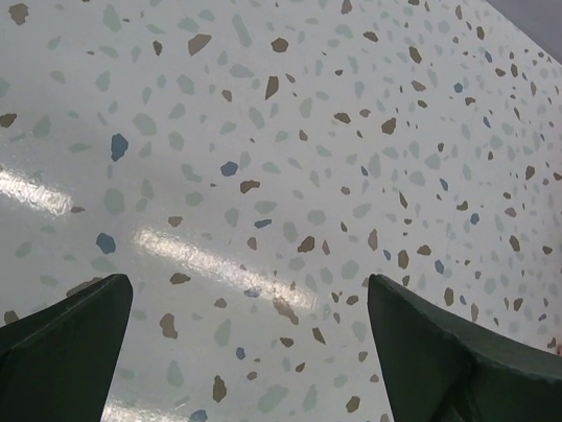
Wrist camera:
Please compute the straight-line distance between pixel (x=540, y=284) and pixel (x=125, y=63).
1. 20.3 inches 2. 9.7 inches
1
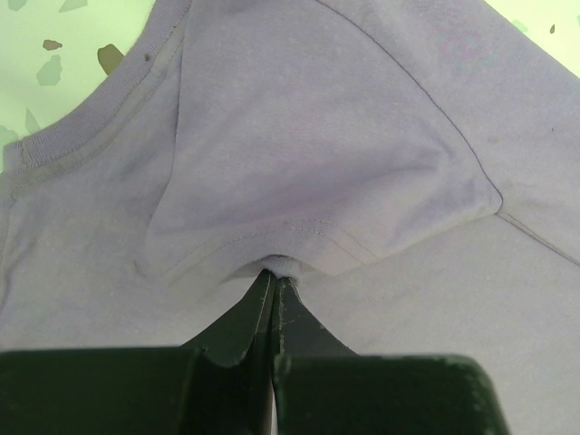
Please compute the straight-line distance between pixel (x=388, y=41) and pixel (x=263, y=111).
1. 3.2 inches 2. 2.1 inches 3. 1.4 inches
1
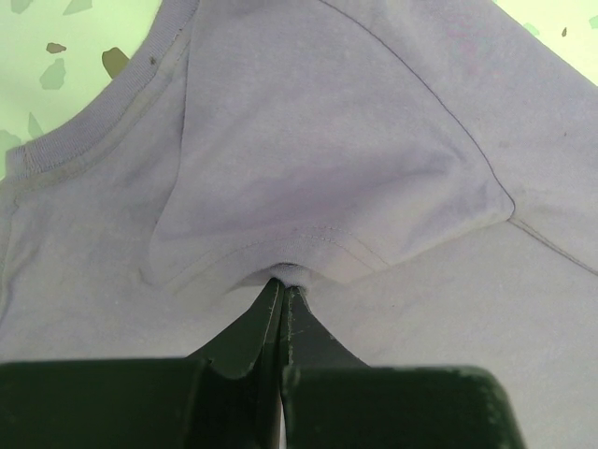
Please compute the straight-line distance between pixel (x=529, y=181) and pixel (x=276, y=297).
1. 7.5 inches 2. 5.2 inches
1
